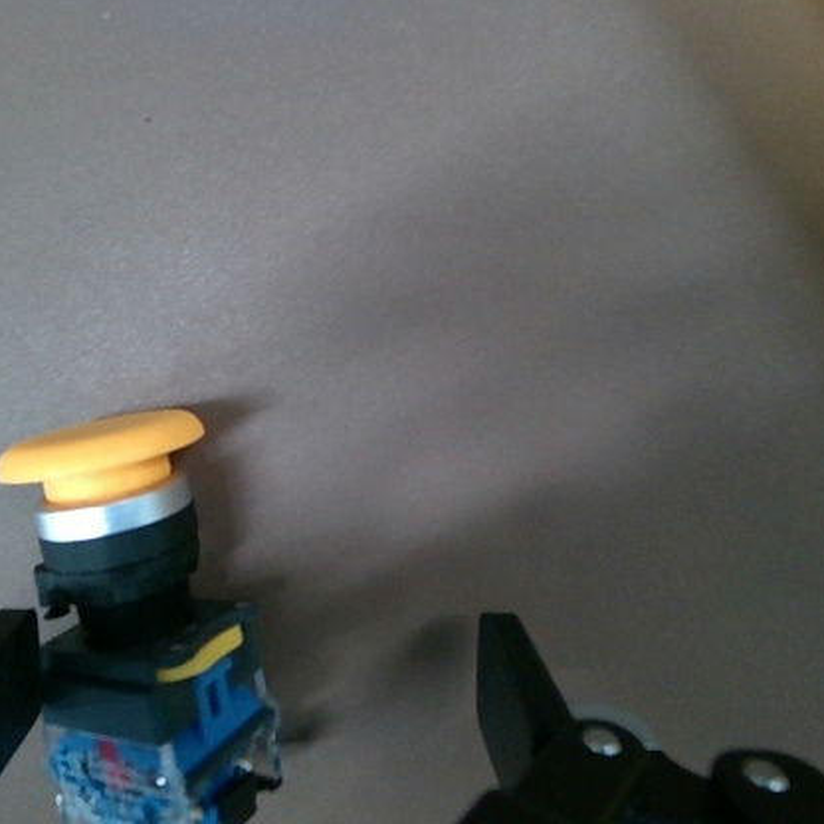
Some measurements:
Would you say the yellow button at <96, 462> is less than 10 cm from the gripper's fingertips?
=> Yep.
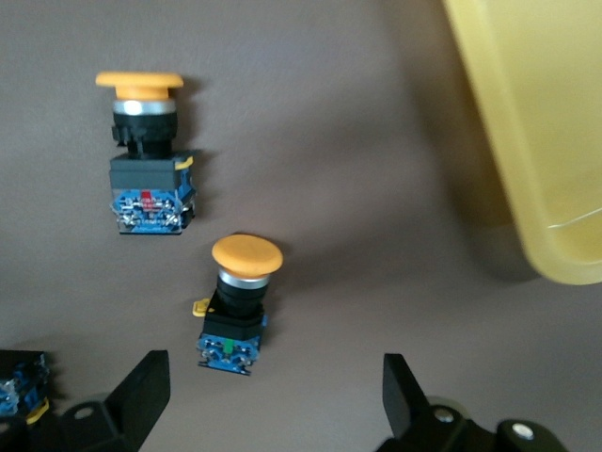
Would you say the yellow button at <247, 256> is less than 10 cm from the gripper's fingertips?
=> Yep.
